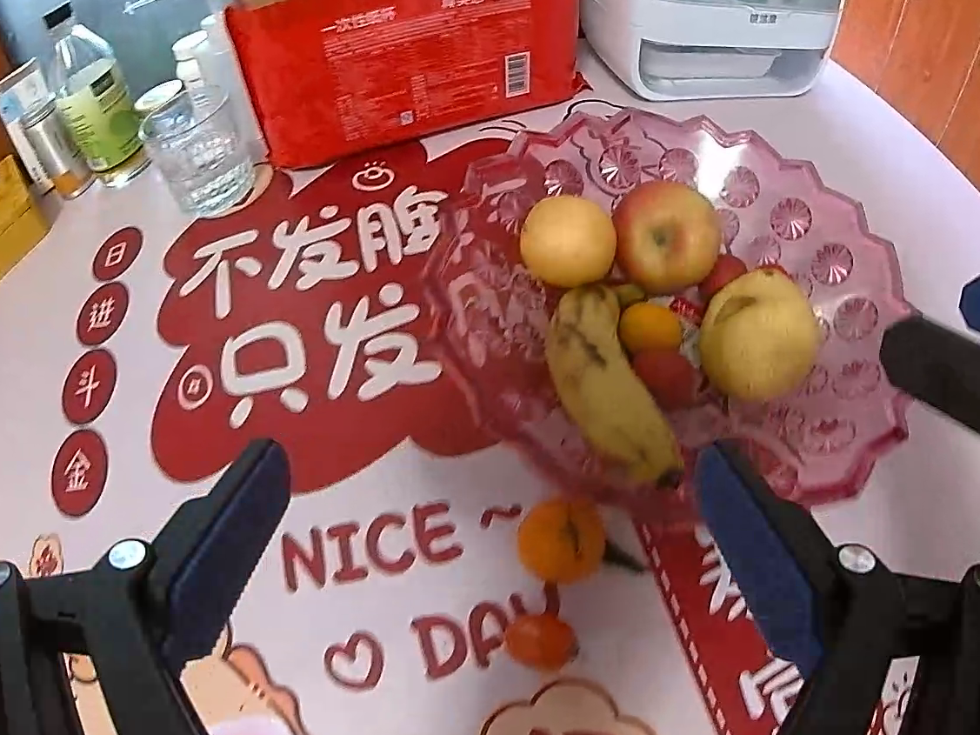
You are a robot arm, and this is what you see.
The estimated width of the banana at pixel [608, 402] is 3.5 cm.
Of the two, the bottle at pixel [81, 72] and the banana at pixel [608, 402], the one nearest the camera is the banana.
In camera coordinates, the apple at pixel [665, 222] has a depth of 28.6 cm.
